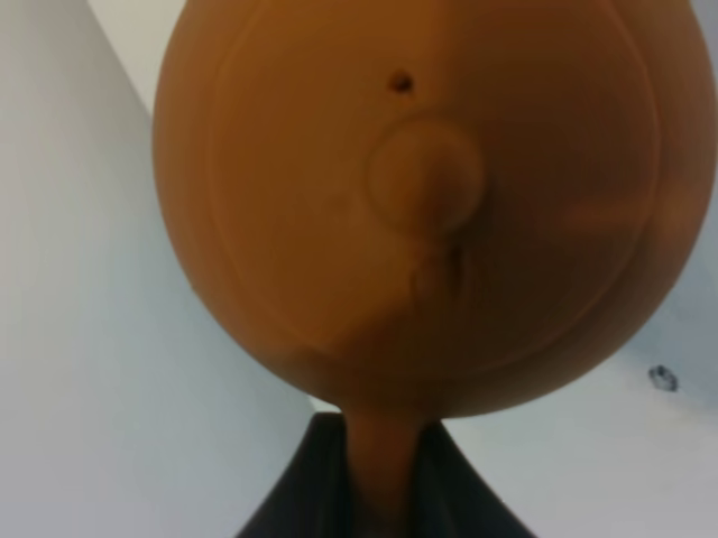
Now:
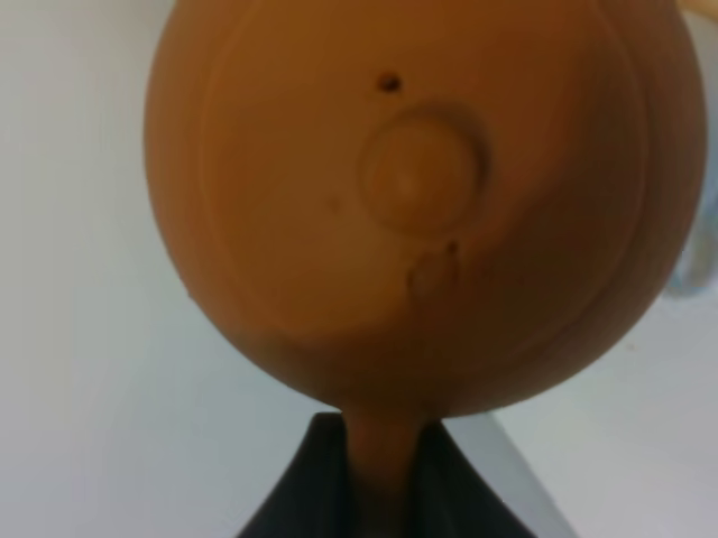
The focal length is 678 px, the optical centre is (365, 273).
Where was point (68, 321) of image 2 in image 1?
out of view
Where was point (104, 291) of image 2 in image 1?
out of view
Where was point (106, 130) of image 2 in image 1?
out of view
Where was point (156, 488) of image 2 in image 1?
out of view
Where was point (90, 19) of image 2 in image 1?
out of view
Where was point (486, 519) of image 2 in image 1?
on the gripper
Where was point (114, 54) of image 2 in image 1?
out of view
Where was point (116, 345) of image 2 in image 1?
out of view
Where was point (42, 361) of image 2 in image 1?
out of view
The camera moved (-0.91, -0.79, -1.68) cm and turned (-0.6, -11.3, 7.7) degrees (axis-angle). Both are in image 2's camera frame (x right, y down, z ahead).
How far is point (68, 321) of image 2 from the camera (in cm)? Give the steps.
Same point in image 1: out of view, so can't triangulate
Depth ~ 37.8 cm
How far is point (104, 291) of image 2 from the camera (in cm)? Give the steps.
Same point in image 1: out of view, so can't triangulate
Depth ~ 38.7 cm
